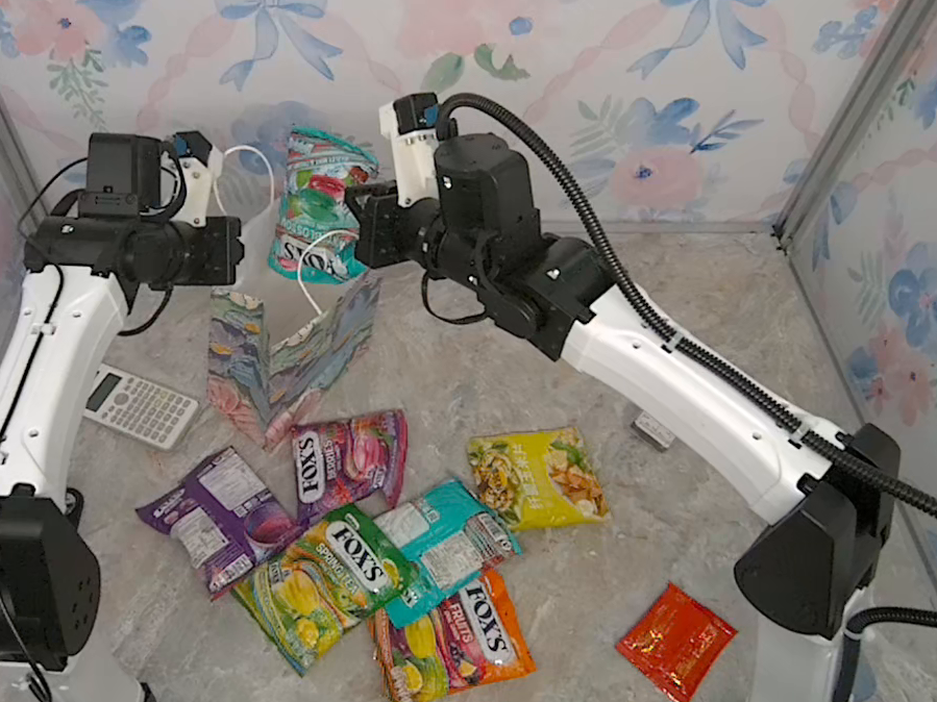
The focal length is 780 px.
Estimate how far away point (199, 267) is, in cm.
73.4
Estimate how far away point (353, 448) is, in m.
0.94
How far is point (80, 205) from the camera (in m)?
0.63
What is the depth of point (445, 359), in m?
1.08
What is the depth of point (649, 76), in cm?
107.0
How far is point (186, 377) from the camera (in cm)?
105.4
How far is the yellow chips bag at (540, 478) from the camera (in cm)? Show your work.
Endpoints: (479, 488), (600, 468)
True span ≈ 15.1 cm
Span in the image = √((600 - 479)² + (488 - 468)²) = 123 px
Depth = focal length · true span / span in the image = 780 · 15.1 / 123 = 95.8 cm
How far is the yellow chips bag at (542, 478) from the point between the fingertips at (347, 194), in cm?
43.1
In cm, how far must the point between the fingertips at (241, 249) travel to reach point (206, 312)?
7.8
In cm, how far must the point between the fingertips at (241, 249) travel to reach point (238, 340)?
10.1
